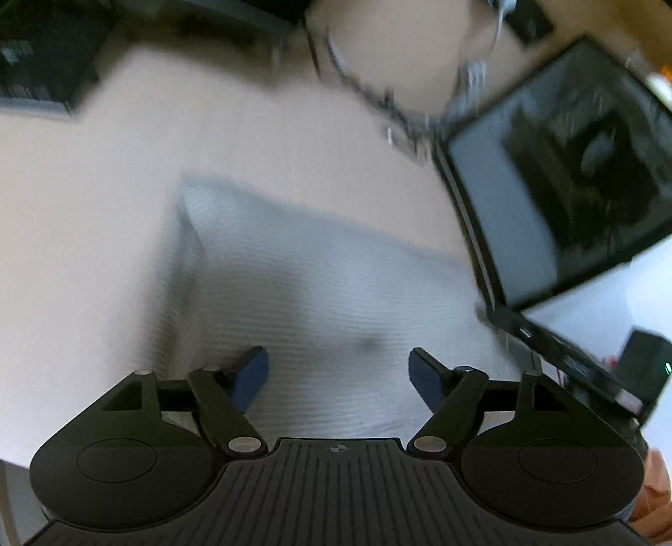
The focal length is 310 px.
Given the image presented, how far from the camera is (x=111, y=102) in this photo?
0.666 feet

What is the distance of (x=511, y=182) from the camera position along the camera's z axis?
41.7 centimetres

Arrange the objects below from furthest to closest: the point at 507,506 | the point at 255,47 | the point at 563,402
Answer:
the point at 255,47 > the point at 563,402 > the point at 507,506

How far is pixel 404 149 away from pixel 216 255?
40.4 cm

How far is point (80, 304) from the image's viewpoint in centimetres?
14.6

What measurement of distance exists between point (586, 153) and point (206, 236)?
0.48 m

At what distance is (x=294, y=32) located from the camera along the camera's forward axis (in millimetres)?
234

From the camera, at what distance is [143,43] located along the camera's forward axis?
250mm

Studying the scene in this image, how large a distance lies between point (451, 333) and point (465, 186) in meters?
0.28

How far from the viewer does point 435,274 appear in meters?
0.38

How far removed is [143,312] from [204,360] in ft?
0.17

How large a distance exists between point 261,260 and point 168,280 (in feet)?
0.24

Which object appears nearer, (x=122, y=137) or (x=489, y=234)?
(x=122, y=137)

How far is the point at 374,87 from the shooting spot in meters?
0.50

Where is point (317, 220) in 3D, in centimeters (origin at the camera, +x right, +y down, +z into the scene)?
(-2.1, -5.3, 29.2)

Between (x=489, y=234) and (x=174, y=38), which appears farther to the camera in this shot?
(x=489, y=234)

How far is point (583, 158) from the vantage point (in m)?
0.32

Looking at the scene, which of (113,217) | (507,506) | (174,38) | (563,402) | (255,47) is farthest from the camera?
(255,47)

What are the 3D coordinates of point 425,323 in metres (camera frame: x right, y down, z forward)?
(0.090, 0.048, 0.322)

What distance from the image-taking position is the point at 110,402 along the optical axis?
2.58 inches

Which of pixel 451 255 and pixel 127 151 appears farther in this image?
pixel 451 255

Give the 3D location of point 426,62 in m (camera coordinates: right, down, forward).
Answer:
(0.155, -0.386, 0.453)

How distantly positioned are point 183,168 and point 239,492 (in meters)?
0.26
